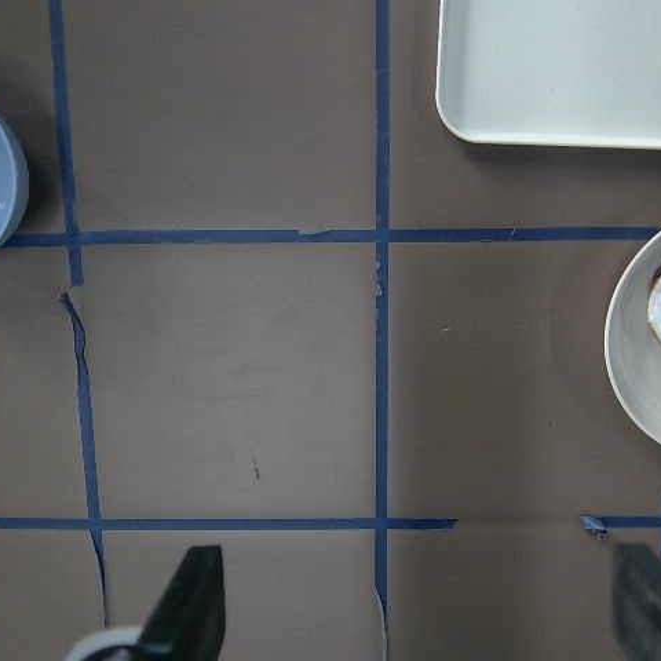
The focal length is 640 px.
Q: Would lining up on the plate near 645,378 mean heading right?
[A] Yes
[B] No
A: A
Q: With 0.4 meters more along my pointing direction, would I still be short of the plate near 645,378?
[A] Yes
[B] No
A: B
